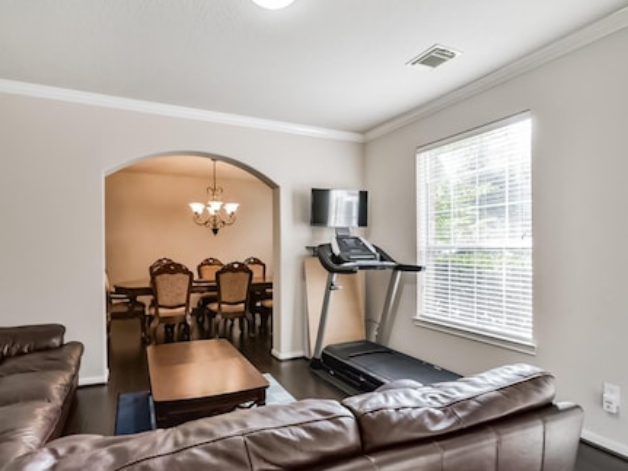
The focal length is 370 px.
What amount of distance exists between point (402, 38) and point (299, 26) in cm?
73

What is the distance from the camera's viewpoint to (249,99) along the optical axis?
3.56 meters

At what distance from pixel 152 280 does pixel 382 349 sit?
2.90 metres

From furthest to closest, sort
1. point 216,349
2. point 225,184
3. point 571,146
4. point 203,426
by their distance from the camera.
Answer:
point 225,184
point 216,349
point 571,146
point 203,426

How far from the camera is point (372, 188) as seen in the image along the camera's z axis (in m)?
4.70

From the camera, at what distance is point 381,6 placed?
2.24m

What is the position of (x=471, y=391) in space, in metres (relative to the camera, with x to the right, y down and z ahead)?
(0.49, 0.49, 1.21)

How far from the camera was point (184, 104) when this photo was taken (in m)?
3.62

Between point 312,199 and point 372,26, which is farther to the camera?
point 312,199

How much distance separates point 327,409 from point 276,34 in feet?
7.70

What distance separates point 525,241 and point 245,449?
9.28 feet

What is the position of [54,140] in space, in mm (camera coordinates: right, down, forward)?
(-2375, -866, 3212)

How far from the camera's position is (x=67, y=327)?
323 cm

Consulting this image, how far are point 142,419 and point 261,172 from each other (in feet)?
8.75

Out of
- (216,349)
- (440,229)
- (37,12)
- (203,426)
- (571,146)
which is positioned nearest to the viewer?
(203,426)

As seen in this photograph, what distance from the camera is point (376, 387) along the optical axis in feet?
10.4

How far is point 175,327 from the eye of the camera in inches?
196

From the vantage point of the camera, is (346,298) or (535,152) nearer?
(535,152)

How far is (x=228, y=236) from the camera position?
7.66 m

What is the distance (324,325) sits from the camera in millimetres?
3984

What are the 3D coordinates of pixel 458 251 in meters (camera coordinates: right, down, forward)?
(1.34, 0.15, 3.59)

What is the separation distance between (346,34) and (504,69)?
4.61 feet

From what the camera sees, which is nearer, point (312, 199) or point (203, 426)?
point (203, 426)
